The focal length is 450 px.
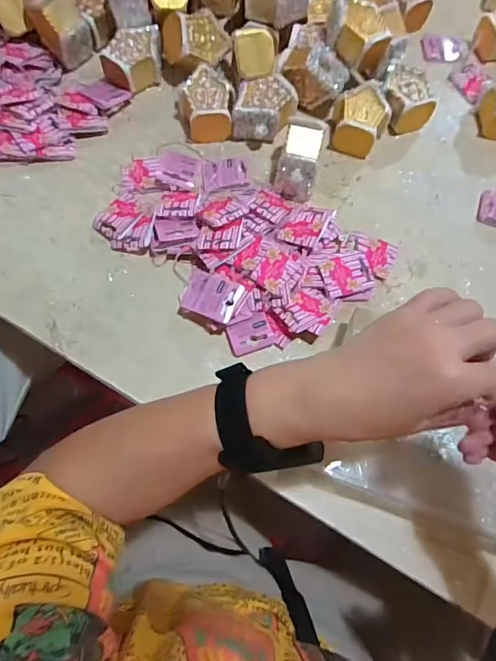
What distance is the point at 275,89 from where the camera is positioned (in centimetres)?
55.7

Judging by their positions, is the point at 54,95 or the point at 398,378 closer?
the point at 398,378

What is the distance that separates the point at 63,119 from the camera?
562 mm

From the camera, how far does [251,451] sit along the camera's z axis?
30.1 cm

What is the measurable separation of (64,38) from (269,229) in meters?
0.354

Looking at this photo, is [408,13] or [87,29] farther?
[408,13]

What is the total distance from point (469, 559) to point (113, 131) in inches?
24.77

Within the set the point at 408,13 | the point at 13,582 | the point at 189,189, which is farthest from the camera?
the point at 408,13

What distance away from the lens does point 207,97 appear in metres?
0.547

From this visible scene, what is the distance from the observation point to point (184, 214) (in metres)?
0.515

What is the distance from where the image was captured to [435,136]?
1.922 feet

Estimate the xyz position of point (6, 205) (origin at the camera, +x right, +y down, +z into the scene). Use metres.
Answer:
(-0.285, -0.147, 0.533)

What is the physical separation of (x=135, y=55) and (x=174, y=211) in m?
0.220

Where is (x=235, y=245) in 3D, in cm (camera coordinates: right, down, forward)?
(-1.3, -9.2, 48.2)

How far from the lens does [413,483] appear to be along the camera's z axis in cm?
44.3

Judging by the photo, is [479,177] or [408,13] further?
[408,13]

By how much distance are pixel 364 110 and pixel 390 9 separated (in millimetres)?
159

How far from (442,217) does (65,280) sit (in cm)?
45.7

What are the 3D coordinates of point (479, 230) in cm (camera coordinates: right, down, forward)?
(28.3, -12.3, 54.6)

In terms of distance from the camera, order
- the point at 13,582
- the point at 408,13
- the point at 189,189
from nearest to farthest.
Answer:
the point at 13,582 < the point at 189,189 < the point at 408,13

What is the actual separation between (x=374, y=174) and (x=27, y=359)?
538 millimetres

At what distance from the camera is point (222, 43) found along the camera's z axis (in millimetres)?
588

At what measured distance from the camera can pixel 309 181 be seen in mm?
526
